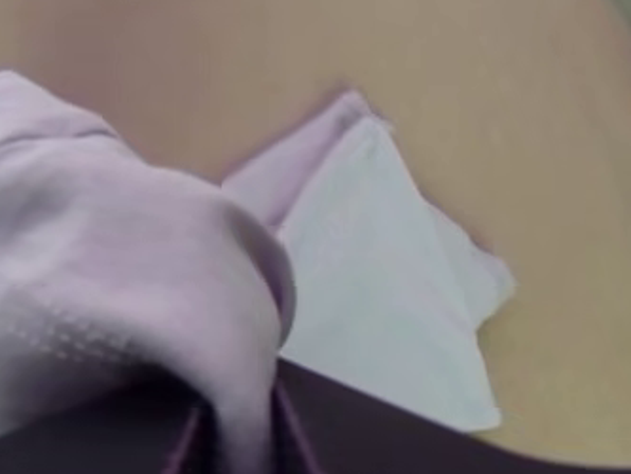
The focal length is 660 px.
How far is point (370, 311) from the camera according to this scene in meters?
0.373

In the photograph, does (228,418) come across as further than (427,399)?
No

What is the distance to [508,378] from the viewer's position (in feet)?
1.375

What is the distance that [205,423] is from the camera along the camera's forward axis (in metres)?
0.079

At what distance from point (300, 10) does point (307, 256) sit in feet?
0.625

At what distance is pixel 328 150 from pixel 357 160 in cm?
1.9

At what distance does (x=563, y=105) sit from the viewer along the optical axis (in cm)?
57.4

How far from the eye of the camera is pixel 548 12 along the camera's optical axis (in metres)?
0.634

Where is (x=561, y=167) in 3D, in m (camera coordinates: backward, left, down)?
(-0.534, -0.212, -0.057)

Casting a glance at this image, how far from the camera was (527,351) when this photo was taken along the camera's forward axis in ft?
1.431

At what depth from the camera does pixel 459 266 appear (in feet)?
1.384

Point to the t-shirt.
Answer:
(36, 230)

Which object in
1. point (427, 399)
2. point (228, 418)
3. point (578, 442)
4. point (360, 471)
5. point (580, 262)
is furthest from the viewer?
point (580, 262)

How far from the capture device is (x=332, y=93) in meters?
0.432

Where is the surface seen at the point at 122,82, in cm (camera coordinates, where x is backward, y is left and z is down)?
(-35.6, 10.9, -8.8)

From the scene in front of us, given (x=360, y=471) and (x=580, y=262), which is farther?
(x=580, y=262)

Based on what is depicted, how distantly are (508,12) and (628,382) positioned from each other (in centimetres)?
35.5

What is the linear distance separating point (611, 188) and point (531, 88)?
12.0 centimetres
